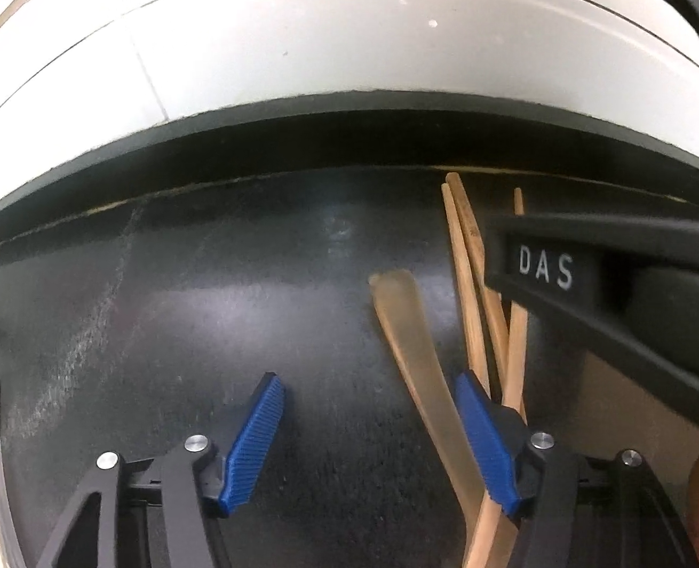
[request] I'd like the distance from the camera to the white tiled wall near (x=365, y=40). Give it in millimeters.
[reply] 132mm
[request] What's the camera's distance to the translucent tan spoon handle near (x=407, y=328) (millimeters)?
[reply] 142mm
[request] If I'm looking through this camera, how far away is the dark counter near (x=178, y=323) (millimeters)?
[reply] 152mm
[request] How far away from the viewer does the spot at (x=362, y=214) sit (millimeters)?
[reply] 174mm
